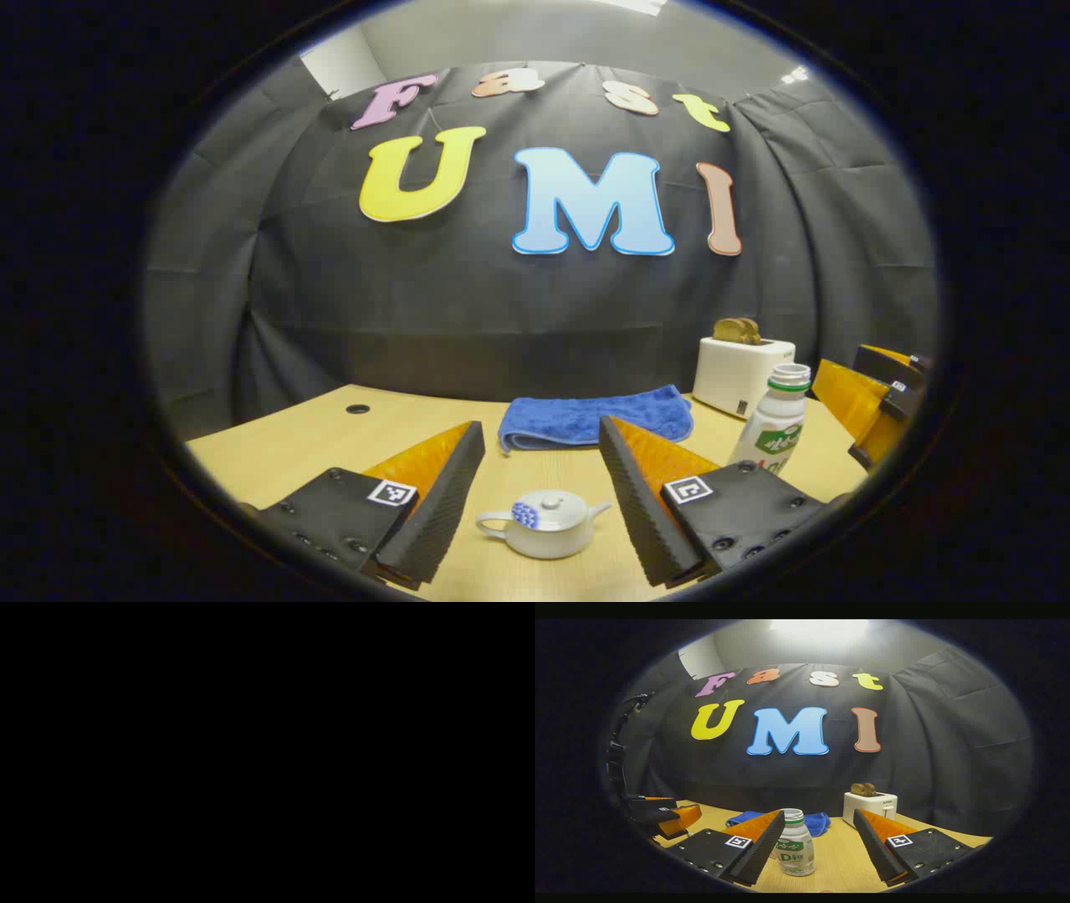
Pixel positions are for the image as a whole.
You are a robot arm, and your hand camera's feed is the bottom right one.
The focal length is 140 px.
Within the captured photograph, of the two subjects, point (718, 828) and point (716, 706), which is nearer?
point (718, 828)

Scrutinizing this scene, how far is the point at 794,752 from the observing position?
1.892 ft

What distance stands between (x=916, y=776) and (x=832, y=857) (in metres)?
0.671

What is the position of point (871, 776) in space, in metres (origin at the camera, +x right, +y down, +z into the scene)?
(0.317, 0.116, 0.552)

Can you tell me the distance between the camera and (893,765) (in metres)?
0.552

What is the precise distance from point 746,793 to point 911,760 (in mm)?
874

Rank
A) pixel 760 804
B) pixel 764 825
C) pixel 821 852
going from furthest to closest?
pixel 760 804 > pixel 821 852 > pixel 764 825

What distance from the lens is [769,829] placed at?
9.3cm

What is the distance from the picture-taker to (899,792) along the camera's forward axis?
527 mm

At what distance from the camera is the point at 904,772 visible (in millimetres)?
540

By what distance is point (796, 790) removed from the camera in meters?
0.557

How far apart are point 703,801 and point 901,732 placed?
1.221 metres

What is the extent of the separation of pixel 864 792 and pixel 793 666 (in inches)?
35.10

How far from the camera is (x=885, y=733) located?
0.583 meters

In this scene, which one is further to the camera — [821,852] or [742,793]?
[742,793]

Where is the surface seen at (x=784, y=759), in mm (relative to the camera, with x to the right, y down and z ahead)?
(-76, 31, 574)

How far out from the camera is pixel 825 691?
2.091ft
